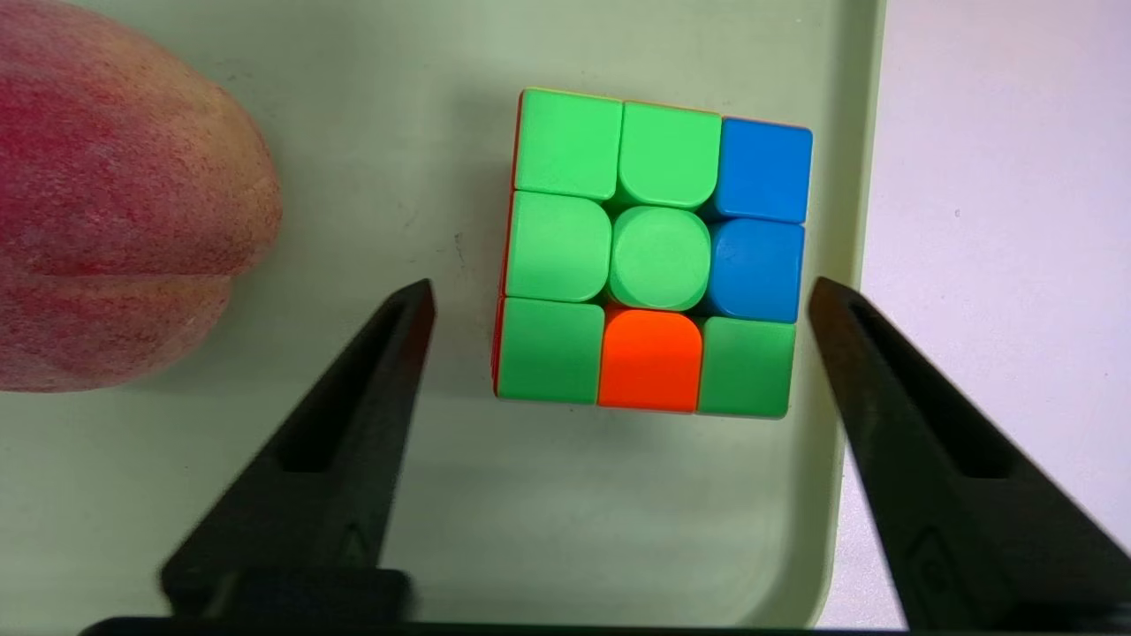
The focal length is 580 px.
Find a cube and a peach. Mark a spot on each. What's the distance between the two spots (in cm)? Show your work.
Cube: pixel (654, 252), depth ≈ 10.3 cm
Peach: pixel (116, 202), depth ≈ 8.6 cm
Difference in the image plane ≈ 8.4 cm
Depth difference = 10.3 − 8.6 = 1.7 cm
Total distance = √(difference in the image plane² + depth difference²) = √(8.4² + 1.7²) = 8.6 cm
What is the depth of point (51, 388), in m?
0.103
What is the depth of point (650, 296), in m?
0.103
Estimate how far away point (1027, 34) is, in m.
0.177
